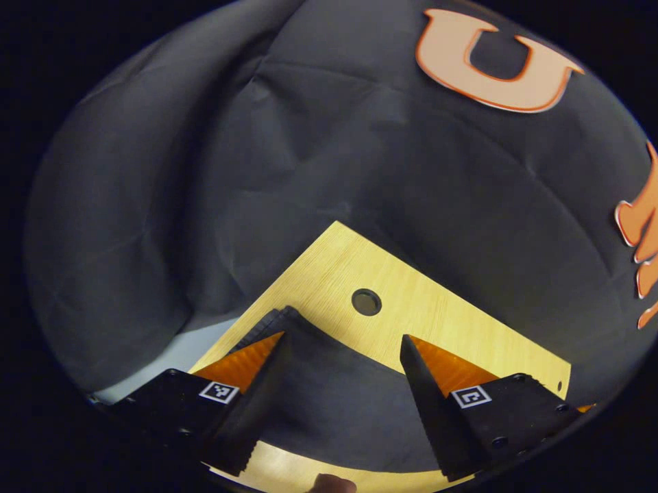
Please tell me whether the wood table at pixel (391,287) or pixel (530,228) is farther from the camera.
the wood table at pixel (391,287)
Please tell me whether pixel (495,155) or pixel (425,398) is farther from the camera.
pixel (495,155)
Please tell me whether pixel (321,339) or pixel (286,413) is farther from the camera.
pixel (321,339)
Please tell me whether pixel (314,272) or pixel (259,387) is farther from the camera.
pixel (314,272)
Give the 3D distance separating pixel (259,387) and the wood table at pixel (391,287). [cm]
around 37.9 cm
